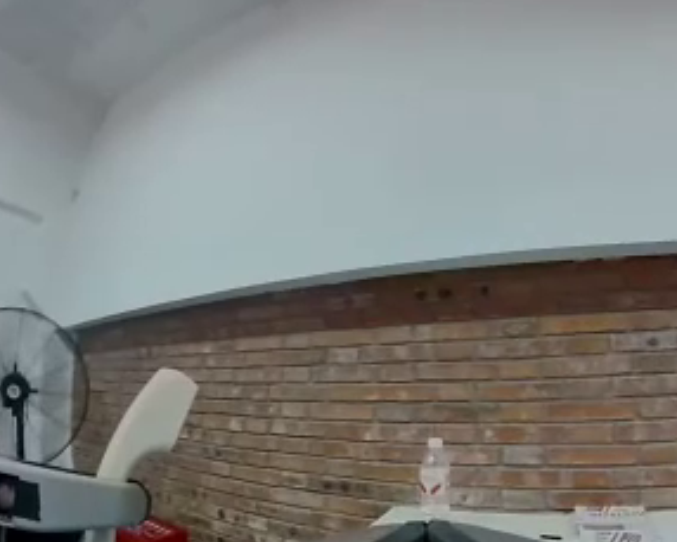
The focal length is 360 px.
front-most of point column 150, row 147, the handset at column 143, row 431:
handset at column 143, row 431
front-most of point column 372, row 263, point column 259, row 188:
point column 372, row 263
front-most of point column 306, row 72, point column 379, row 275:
point column 379, row 275
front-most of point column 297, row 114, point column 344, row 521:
point column 344, row 521
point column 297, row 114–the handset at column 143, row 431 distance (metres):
1.37
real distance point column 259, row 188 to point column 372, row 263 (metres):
0.59
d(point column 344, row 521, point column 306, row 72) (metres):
1.67
